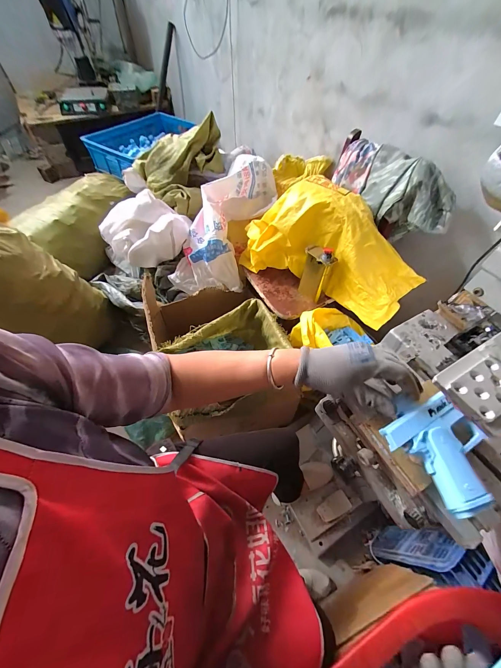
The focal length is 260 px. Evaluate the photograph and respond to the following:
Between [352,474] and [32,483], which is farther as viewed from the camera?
[352,474]

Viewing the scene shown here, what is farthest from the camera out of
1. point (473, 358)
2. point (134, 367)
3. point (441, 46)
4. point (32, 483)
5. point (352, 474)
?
point (441, 46)

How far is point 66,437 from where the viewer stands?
21.9cm

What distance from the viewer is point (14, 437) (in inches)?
7.27

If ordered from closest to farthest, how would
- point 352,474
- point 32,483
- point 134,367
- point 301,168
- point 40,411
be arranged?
1. point 32,483
2. point 40,411
3. point 134,367
4. point 352,474
5. point 301,168

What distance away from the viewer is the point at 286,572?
1.794ft

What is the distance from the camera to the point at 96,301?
1.197m

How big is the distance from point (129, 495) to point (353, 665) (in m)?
0.462

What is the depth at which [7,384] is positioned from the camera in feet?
0.632

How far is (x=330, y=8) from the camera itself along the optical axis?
3.144 ft

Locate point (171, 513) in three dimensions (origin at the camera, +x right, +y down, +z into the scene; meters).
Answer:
(-0.092, 0.208, 0.297)

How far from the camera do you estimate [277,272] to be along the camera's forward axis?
44.61 inches

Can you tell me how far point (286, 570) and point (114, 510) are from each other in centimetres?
51.6

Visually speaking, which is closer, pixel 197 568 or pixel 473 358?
pixel 473 358

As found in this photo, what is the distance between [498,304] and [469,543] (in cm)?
27.3

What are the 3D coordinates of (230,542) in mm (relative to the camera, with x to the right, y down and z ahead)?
(-38, 405, 497)

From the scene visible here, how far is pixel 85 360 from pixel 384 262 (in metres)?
0.920

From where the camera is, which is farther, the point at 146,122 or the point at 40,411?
the point at 146,122

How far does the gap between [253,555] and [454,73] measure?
4.941 ft

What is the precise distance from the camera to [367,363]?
0.987ft

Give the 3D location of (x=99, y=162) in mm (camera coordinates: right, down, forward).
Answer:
(-967, -1100, 1644)

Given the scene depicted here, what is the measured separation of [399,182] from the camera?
0.817 metres

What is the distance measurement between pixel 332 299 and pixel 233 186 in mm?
692
